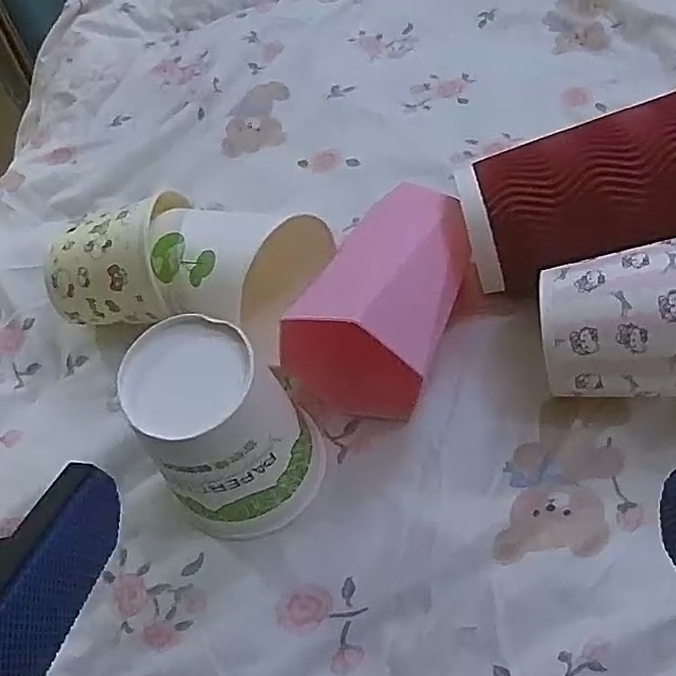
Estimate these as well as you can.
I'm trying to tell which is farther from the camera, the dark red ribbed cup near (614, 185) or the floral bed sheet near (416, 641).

The dark red ribbed cup

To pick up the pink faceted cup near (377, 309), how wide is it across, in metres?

0.057 m

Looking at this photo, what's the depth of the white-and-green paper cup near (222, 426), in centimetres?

21.1 cm

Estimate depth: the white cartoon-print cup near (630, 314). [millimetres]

230 mm

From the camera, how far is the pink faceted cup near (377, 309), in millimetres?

249 mm

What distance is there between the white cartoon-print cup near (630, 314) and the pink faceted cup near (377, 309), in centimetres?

9.5 cm

